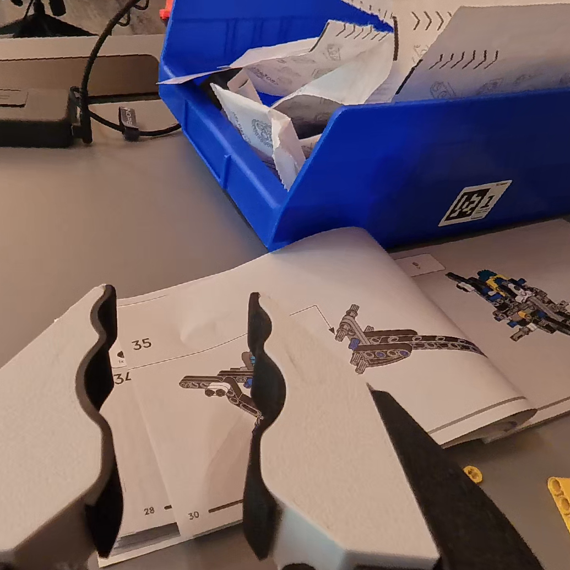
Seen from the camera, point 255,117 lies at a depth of 10 inches.
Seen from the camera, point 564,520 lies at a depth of 8 inches.
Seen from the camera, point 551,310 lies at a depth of 12 inches.
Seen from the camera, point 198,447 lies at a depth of 7 inches.
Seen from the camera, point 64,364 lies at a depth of 4 inches.
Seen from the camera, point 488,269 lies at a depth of 13 inches.
